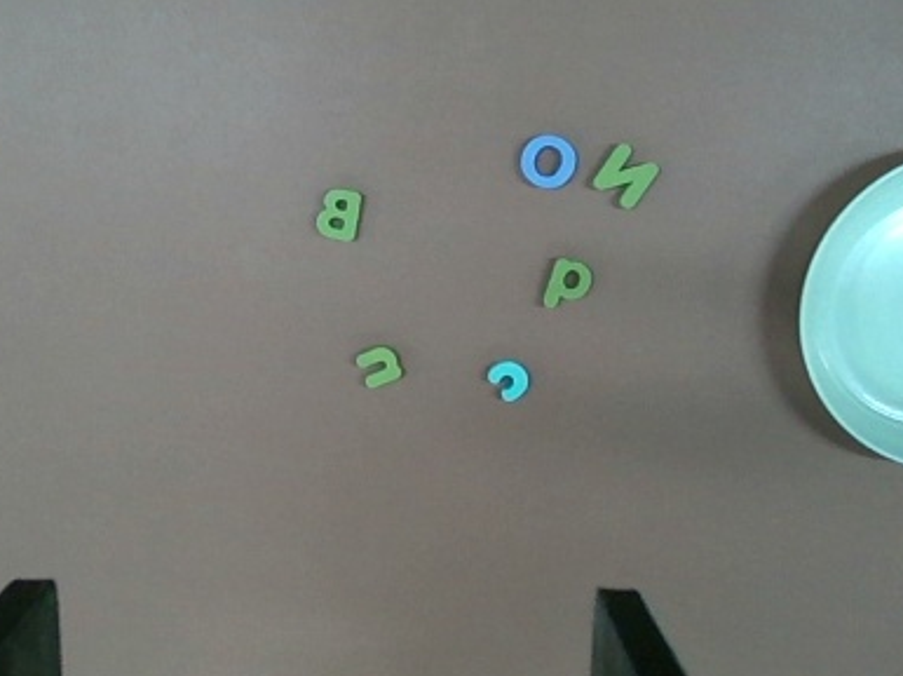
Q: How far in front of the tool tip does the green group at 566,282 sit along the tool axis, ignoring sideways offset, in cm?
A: 41.3
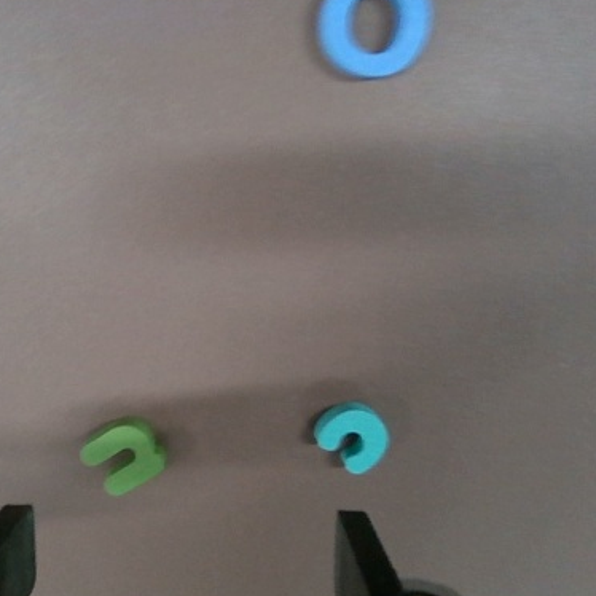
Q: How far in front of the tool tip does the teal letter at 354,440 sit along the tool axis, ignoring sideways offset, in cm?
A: 6.9
